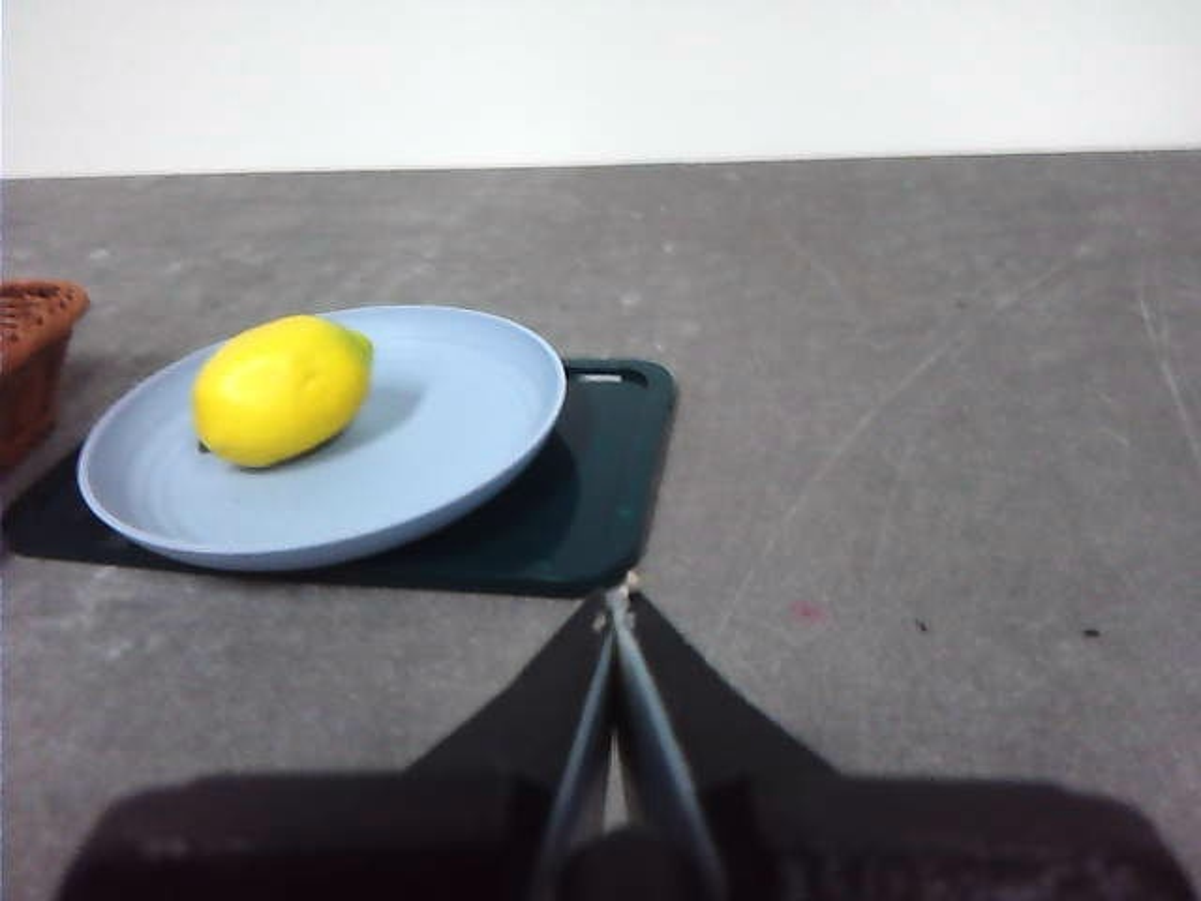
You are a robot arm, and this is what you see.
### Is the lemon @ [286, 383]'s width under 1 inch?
no

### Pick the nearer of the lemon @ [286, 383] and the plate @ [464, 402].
lemon

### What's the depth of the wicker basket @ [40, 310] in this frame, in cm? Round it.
40

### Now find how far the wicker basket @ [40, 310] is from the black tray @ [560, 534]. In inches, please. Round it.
11

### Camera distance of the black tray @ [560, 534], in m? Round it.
0.32

